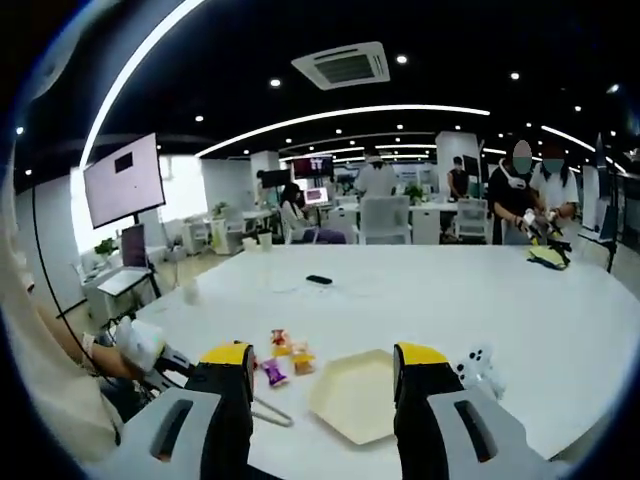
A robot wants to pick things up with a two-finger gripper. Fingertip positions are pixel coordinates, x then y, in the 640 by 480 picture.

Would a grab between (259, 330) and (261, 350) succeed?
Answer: No

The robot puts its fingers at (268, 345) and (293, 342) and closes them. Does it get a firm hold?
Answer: Yes

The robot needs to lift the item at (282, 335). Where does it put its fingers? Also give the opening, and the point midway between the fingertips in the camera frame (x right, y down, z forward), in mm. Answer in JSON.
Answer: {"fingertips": [[270, 341], [292, 340]], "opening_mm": 57, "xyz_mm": [-108, 233, 488]}

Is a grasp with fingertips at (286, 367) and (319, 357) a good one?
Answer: Yes

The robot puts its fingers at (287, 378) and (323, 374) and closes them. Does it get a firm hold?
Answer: No

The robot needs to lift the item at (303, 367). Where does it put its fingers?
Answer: [[295, 372], [309, 350]]

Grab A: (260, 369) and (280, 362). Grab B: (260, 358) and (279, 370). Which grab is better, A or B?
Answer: A

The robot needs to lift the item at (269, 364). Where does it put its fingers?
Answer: [[257, 379], [289, 368]]

